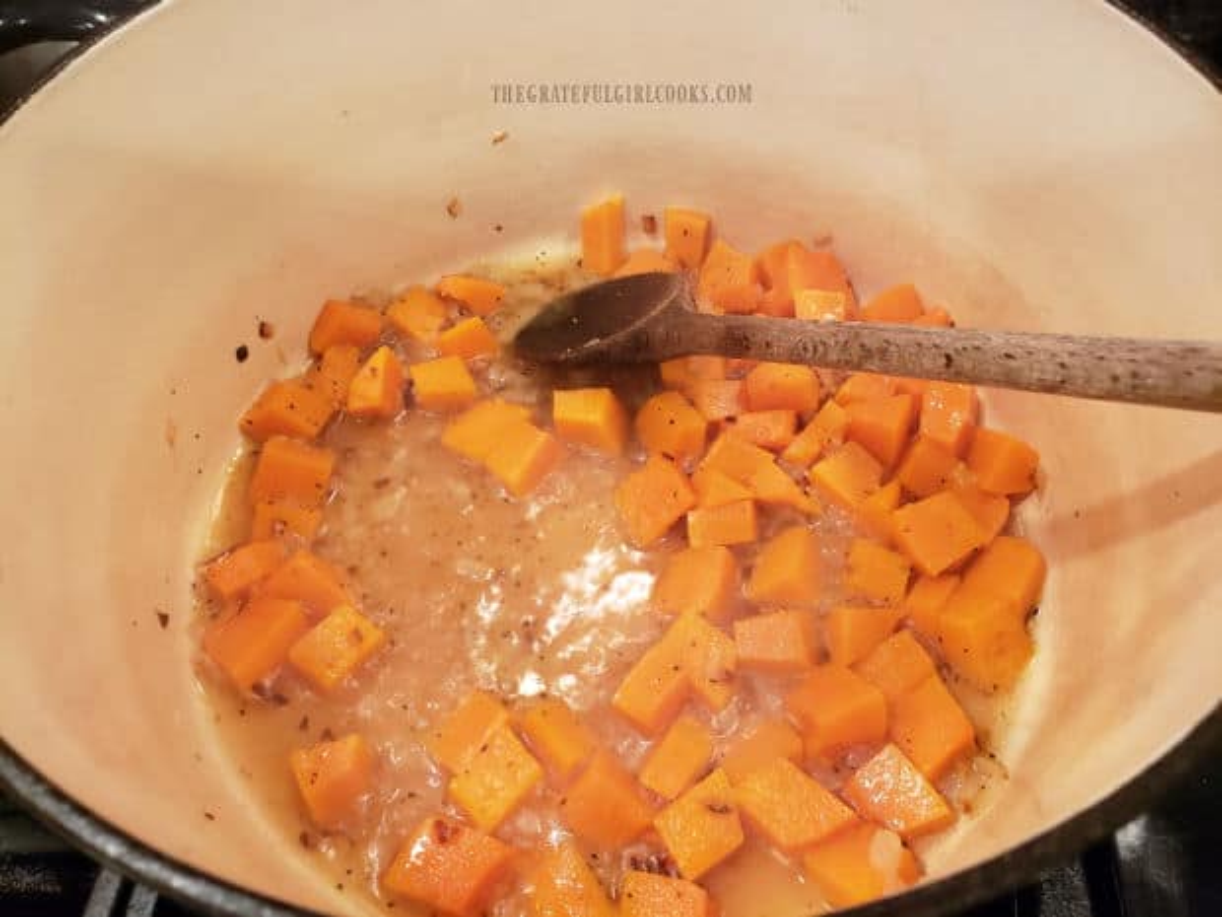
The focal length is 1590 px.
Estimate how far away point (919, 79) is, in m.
0.366
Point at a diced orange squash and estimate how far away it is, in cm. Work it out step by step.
Pixel: (791, 807)
Endpoints: (736, 785), (844, 827)
Size in the image = √((844 - 736)² + (827 - 785)²) = 116 px
Physical size ≈ 2.3 cm
Depth = focal length × physical size / size in the image = 1590 × 2.3 / 116 = 31.5 cm
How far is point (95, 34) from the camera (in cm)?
33.5
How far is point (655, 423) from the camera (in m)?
0.379
